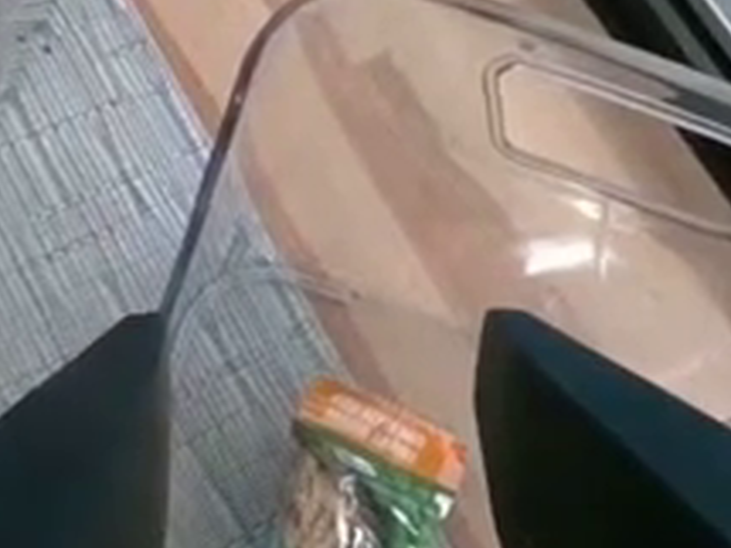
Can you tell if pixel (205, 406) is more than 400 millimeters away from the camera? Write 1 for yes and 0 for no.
0
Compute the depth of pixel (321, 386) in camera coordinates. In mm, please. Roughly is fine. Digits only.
257
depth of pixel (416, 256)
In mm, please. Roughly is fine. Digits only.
297
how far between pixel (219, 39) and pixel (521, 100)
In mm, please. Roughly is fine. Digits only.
90
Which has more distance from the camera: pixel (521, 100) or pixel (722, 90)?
pixel (521, 100)
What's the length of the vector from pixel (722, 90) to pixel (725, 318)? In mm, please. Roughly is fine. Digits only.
118
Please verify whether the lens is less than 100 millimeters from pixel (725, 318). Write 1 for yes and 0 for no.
0
